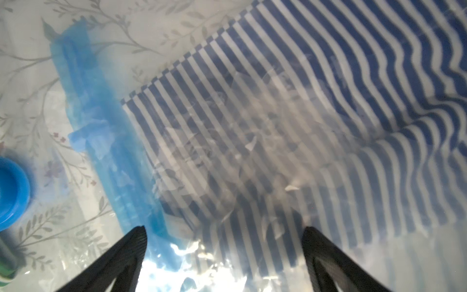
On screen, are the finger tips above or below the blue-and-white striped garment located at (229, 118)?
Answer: Below.
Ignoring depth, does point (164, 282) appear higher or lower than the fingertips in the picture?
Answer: Lower.
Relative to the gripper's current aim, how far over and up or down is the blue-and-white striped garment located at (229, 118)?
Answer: 0.1cm to the right, then 5.1cm up.
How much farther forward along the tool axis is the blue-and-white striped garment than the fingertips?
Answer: About 4.9cm.
